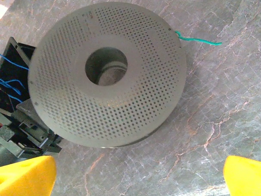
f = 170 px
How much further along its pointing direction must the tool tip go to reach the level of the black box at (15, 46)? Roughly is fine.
12 inches.
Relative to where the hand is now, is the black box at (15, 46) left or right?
Left.
